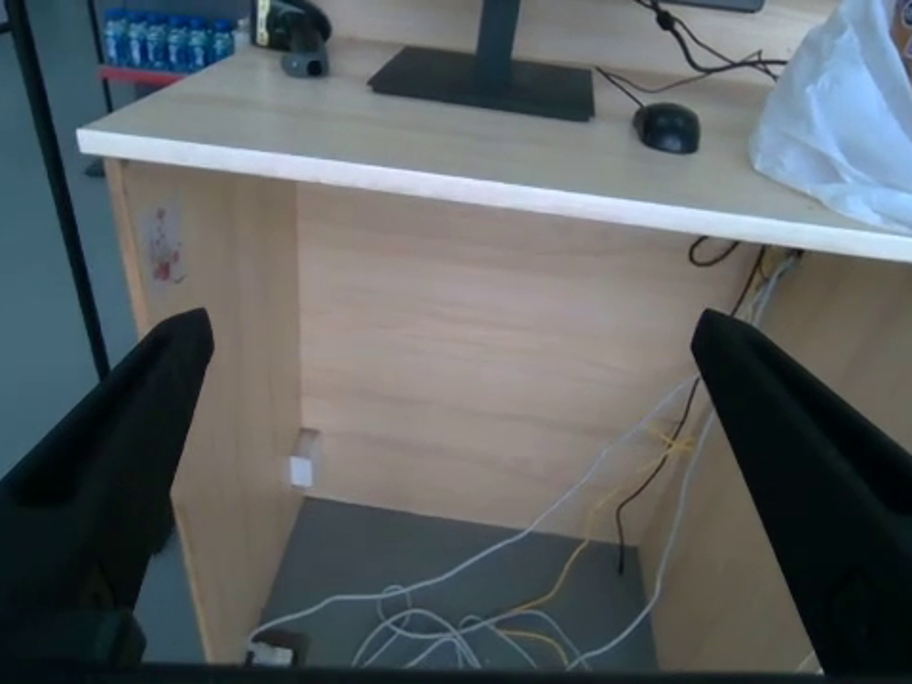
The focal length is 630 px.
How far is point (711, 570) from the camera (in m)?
1.006
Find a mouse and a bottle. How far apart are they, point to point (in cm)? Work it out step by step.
Mouse: pixel (664, 122), depth ~ 55.7 cm
Bottle: pixel (198, 35), depth ~ 157.8 cm
Gap across the image ~ 96.8 cm
Depth gap = 157.8 - 55.7 = 102.1 cm
Straight-line distance = sqrt(gap across the image**2 + depth gap**2) = sqrt(96.8**2 + 102.1**2) = 140.7 cm
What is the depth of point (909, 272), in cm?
66.8
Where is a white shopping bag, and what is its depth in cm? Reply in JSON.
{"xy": [909, 162], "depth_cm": 43.7}
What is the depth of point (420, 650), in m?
1.147
